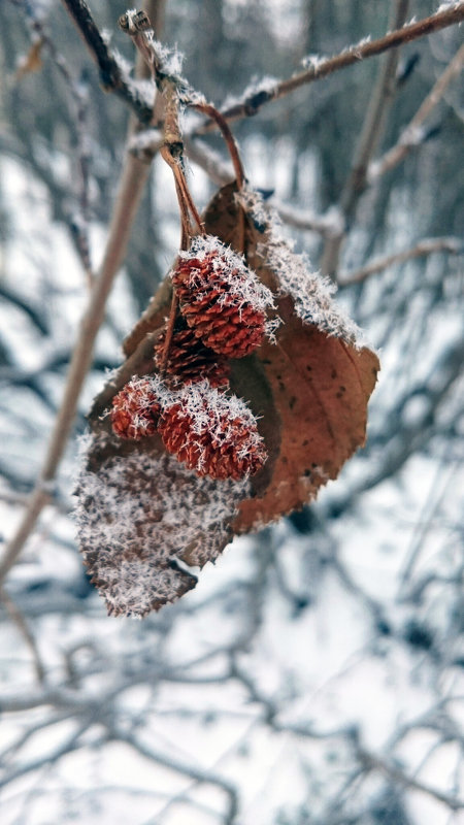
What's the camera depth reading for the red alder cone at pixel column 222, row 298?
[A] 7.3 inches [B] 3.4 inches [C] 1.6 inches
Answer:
B
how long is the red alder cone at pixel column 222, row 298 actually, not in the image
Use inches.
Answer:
0.6 inches
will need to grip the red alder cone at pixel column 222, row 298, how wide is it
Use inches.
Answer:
0.4 inches
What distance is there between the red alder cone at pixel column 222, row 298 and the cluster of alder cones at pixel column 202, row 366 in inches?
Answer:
0.5 inches
